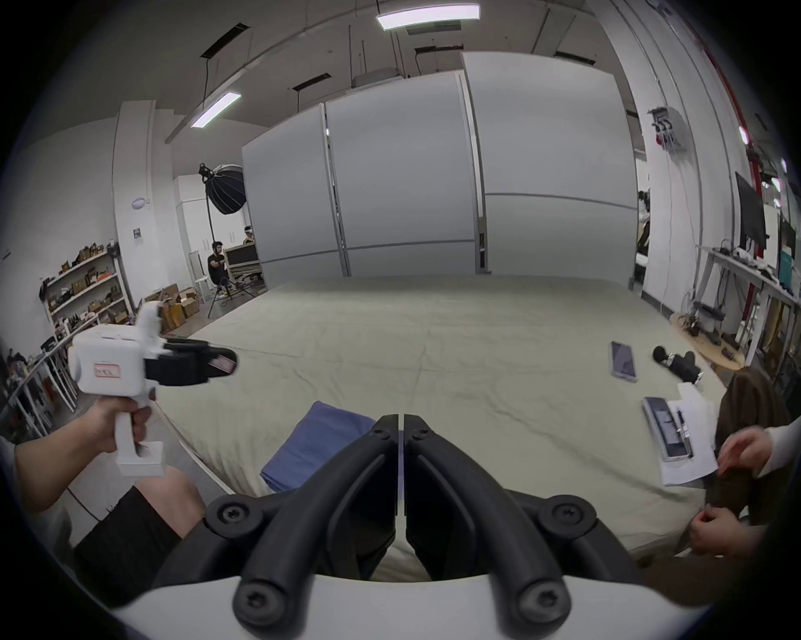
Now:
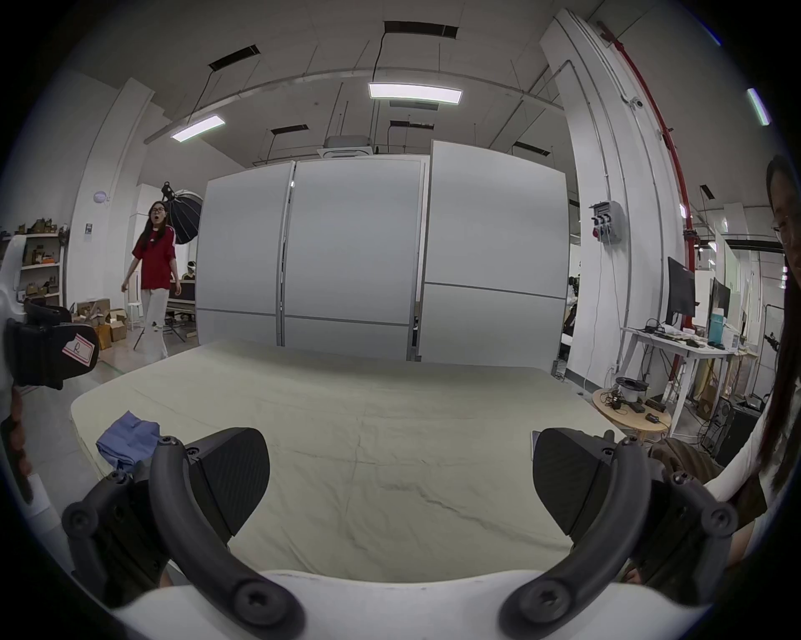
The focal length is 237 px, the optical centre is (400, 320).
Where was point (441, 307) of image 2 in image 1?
[506, 219]
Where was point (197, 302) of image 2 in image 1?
[260, 258]
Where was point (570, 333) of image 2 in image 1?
[644, 253]
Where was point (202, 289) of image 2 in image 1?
[263, 244]
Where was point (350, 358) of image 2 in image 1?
[416, 277]
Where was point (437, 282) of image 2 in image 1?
[499, 192]
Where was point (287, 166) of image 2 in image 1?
[316, 111]
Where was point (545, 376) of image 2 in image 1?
[622, 288]
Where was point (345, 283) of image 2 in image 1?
[402, 206]
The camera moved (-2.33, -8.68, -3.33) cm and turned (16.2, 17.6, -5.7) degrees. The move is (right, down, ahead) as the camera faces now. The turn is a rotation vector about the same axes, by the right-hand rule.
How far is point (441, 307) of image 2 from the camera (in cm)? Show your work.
Same point in image 1: (506, 219)
Lens distortion: too large to triangulate
Estimated depth: about 163.2 cm
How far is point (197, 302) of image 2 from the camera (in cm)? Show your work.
Same point in image 1: (260, 258)
Lens distortion: too large to triangulate
Estimated depth: about 165.2 cm
